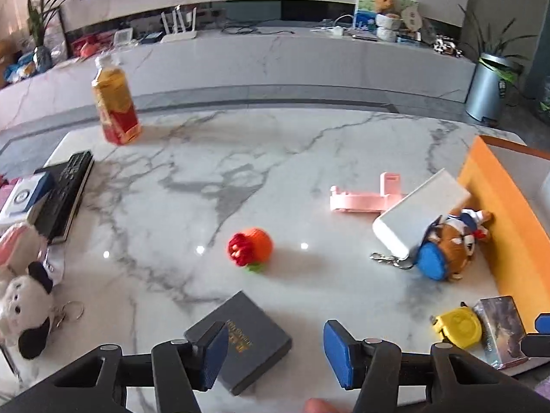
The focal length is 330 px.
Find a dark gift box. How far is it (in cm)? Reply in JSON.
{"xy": [251, 347], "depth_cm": 28.4}
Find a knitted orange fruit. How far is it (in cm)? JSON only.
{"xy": [251, 248], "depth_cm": 34.4}
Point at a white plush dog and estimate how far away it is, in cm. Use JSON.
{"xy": [23, 308], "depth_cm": 26.0}
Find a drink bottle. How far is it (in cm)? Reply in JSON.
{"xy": [115, 105], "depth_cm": 48.7}
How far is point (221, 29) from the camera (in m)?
1.545
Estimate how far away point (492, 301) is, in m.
0.320
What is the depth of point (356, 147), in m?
0.543
